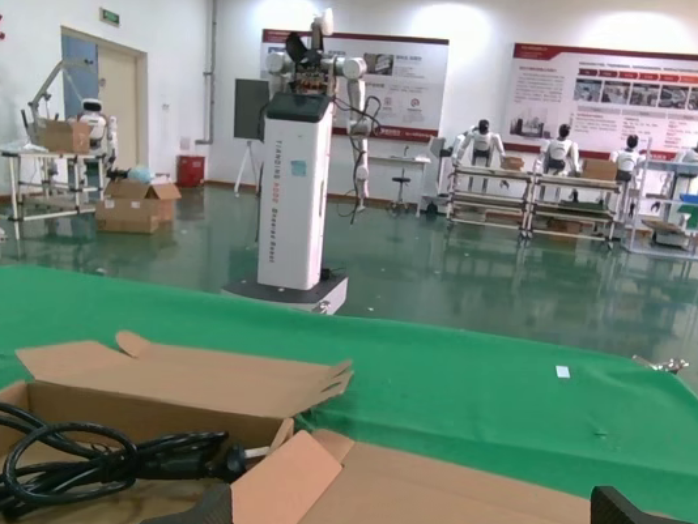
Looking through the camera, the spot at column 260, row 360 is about 653 millimeters away.
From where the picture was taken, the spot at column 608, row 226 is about 5676 millimeters away.
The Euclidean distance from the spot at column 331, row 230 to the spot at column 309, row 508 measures 4971 millimeters.
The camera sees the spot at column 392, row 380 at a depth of 623 millimeters.
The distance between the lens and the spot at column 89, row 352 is 584 millimeters.
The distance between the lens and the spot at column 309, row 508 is 368 millimeters.
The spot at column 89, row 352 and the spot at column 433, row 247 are 4549 millimeters apart.
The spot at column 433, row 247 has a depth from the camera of 4987 millimeters.
